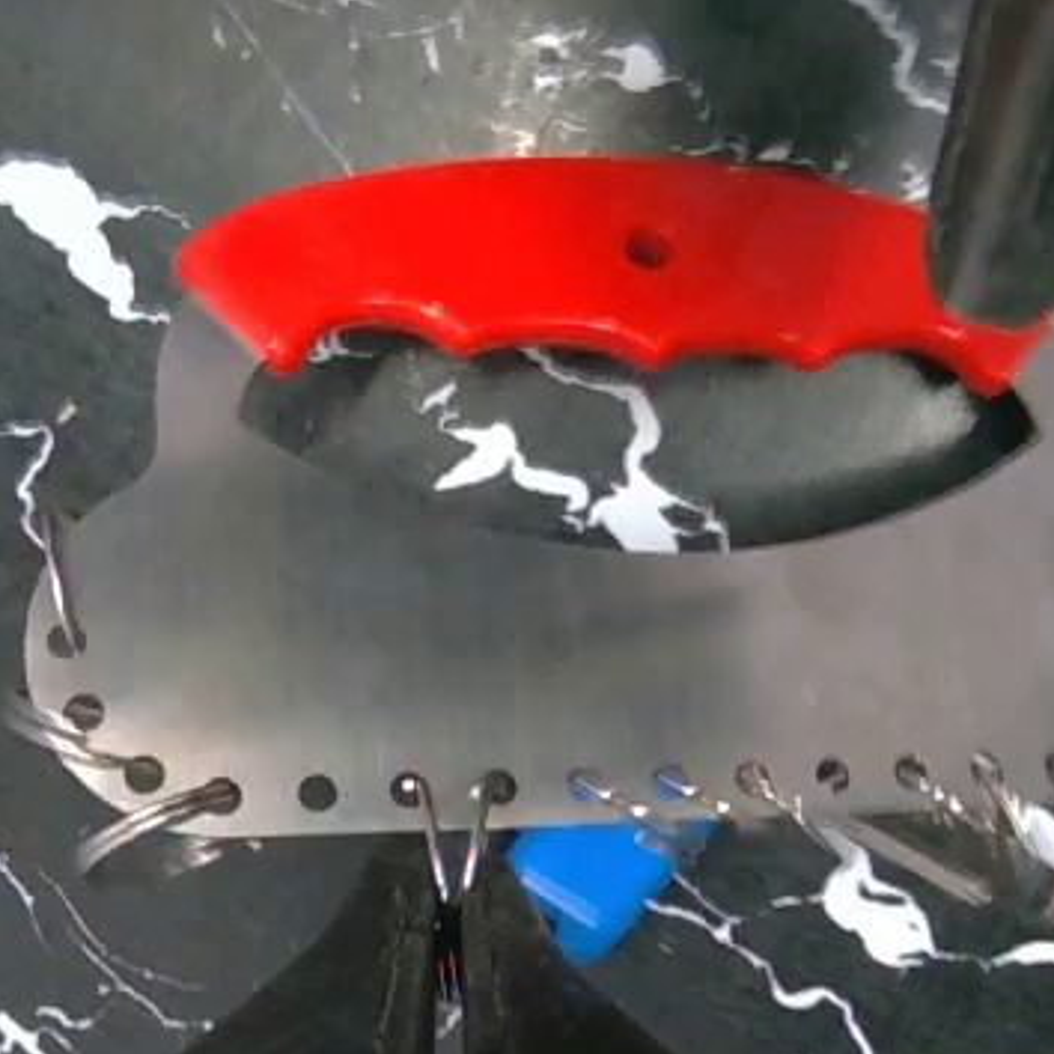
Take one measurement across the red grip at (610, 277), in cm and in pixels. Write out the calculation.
True size ≈ 2.6 cm
Opposite edges: (608, 354), (614, 158)
Size in pixels = √((614 − 608)² + (354 − 158)²) = 196 px
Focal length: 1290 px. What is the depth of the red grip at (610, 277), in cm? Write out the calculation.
Depth = focal length × true size / size in pixels = 1290 × 2.6 / 196 = 17.1 cm
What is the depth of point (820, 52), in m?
0.17
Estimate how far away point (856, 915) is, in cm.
20.4
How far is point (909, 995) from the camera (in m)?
0.21
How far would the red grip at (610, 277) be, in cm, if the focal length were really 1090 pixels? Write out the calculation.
Depth = focal length × true size / size in pixels = 1090 × 2.6 / 196 = 14.5 cm
